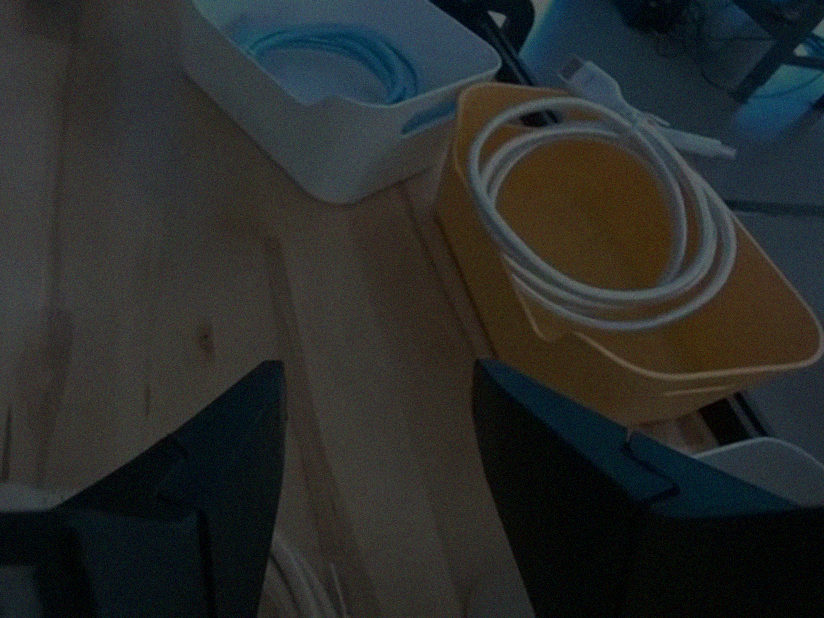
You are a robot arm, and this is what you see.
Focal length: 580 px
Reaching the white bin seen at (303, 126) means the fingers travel 0.031m left, 0.030m up and 0.250m forward.
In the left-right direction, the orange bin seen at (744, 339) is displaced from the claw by 0.191m right.
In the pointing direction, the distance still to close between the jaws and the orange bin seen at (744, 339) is 0.166m.
